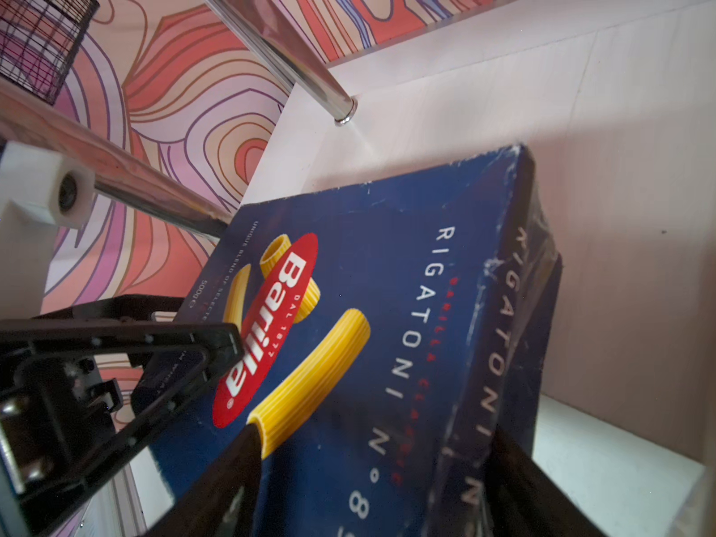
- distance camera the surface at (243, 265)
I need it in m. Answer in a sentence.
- From the viewpoint of this photo, the surface at (243, 265) is 0.183 meters away.
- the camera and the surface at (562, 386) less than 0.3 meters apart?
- Yes.
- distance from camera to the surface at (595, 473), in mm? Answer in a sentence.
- Looking through the camera, the surface at (595, 473) is about 161 millimeters away.
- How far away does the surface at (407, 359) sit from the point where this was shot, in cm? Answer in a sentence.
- Relative to the camera, the surface at (407, 359) sits at a depth of 8.2 centimeters.
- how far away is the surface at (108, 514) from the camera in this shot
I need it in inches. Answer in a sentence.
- In this image, the depth of the surface at (108, 514) is roughly 19.2 inches.
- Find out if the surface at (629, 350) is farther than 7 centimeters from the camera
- Yes.
